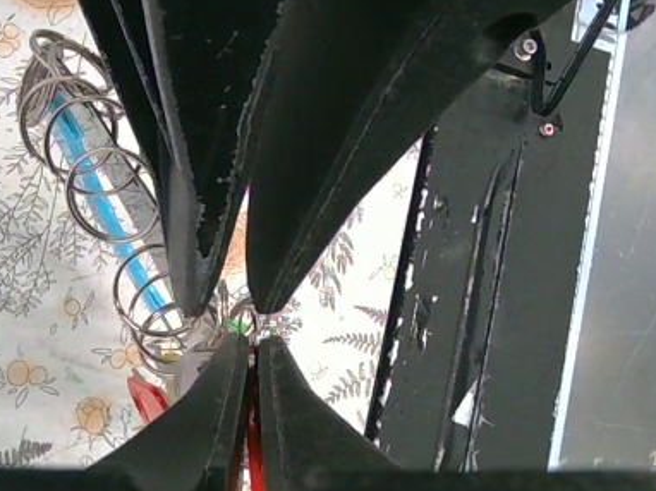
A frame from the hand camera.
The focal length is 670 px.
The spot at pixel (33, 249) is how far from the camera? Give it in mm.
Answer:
337 millimetres
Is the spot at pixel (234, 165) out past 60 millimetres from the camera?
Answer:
yes
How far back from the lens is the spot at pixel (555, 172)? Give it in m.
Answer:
0.453 metres
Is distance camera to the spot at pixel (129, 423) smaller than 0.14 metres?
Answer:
no
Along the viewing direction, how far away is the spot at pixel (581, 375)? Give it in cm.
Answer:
44.8 centimetres
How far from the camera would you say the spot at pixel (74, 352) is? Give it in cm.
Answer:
34.0 centimetres
